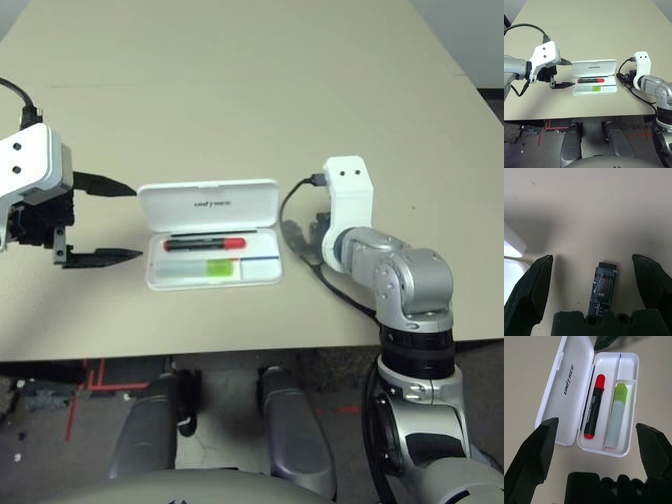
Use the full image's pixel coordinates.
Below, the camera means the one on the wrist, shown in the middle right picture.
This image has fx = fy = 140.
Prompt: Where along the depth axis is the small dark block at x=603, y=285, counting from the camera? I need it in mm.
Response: 104 millimetres, roughly.

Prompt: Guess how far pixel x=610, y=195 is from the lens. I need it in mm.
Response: 130 millimetres.

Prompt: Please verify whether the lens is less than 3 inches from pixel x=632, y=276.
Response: No

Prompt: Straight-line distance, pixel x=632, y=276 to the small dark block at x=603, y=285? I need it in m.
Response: 0.028 metres or so.

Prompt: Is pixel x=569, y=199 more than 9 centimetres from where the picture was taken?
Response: Yes

